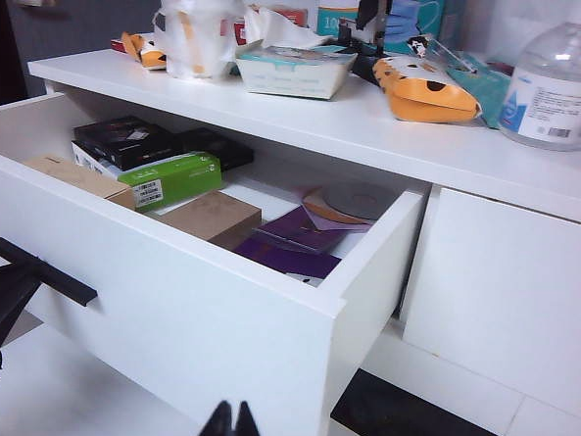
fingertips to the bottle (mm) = 425
